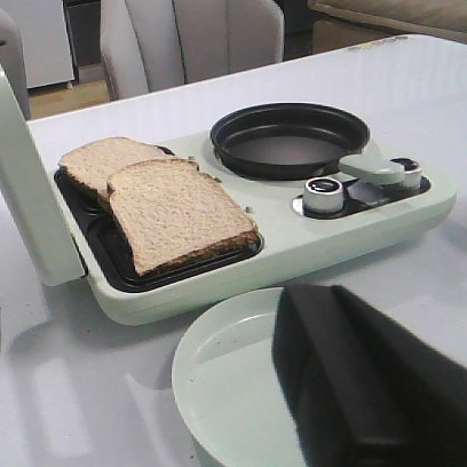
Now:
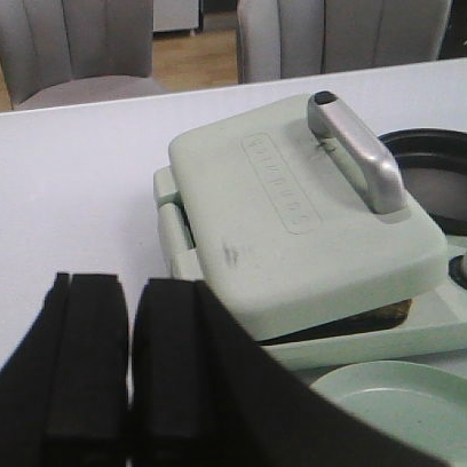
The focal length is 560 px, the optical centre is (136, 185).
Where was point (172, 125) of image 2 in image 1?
[48, 144]
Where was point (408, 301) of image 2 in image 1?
[261, 232]
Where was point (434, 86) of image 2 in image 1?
[275, 82]
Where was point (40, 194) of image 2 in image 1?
out of view
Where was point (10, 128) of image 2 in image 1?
out of view
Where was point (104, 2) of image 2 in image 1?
out of view
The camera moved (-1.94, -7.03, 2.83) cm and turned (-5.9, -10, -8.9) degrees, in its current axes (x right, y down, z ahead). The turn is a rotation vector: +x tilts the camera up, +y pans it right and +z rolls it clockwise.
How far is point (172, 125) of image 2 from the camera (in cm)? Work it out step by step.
Same point in image 1: (48, 144)
Lens distortion: small
Without the rotation = (48, 144) rotated by (5.9, 10, 8.9) degrees = (158, 81)
Parallax in y = 81 - 125 = -44 px
Pixels from centre = 81 - 185 = -104 px
Depth = (focal length * move down - pixels from centre * move ahead) / parallax = (560 * (-7.03) - (-104) * 2.83) / (-44) = (-3936.8 - (-294.32)) / (-44) = -3642.48 / (-44) = 82.8 cm
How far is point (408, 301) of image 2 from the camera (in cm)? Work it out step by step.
Same point in image 1: (261, 232)
Lens distortion: small
Without the rotation = (261, 232) rotated by (5.9, 10, 8.9) degrees = (363, 203)
Parallax in y = 203 - 301 = -98 px
Pixels from centre = 203 - 185 = 18 px
Depth = (focal length * move down - pixels from centre * move ahead) / parallax = (560 * (-7.03) - 18 * 2.83) / (-98) = (-3936.8 - 50.94) / (-98) = -3987.74 / (-98) = 40.7 cm
